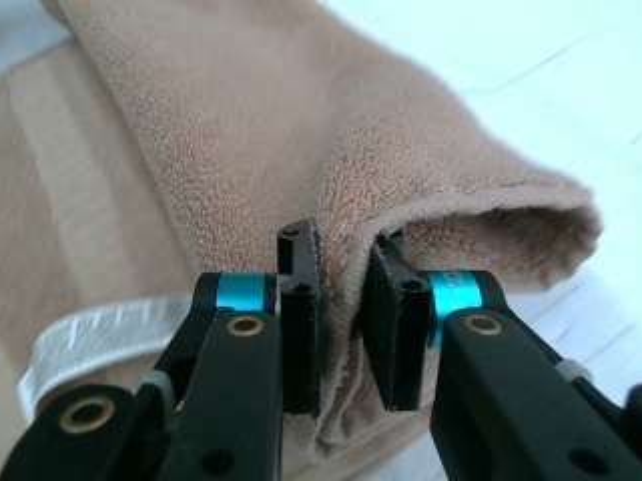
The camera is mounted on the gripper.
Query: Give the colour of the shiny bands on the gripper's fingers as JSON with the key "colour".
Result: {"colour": "bright blue"}
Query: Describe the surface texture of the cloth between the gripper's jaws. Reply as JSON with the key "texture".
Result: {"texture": "fuzzy, looped terry"}
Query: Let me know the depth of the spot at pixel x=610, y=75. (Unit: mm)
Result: 211 mm
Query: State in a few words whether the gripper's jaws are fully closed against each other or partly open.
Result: Partly open, with cloth between them
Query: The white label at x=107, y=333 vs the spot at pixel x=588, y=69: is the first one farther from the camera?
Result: No
